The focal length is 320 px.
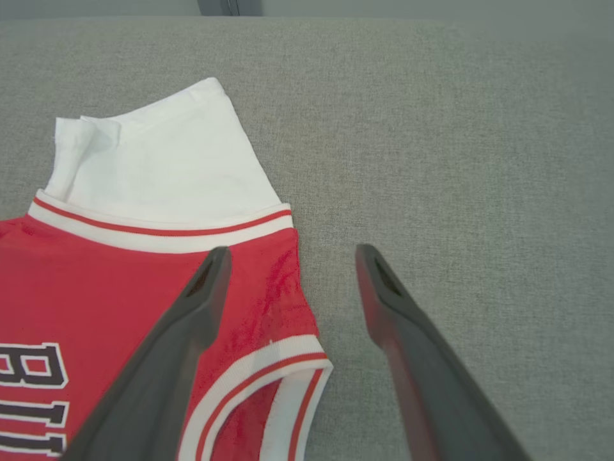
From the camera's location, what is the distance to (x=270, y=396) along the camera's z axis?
0.538ft

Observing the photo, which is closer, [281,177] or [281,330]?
[281,330]

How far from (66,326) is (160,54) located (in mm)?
211

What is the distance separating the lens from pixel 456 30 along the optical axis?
0.261 m

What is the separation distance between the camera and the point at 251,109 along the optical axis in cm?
22.3

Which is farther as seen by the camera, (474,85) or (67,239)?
(474,85)

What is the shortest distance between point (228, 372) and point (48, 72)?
10.70 inches

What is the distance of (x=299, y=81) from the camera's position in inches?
9.22

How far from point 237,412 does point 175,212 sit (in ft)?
0.394

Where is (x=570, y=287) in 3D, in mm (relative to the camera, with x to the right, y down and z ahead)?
(157, 34, 196)

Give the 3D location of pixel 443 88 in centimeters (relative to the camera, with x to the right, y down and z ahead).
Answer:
(10.0, -10.5, 23.8)

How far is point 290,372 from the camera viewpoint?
0.166 metres

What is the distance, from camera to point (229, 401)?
0.531 ft

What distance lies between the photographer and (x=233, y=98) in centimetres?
22.6

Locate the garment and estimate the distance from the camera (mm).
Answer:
(62, 281), 176 mm

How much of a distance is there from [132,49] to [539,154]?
317 mm

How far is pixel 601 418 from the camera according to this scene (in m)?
0.177

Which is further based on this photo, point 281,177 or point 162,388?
point 281,177

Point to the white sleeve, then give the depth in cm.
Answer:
(158, 167), 20.0 cm
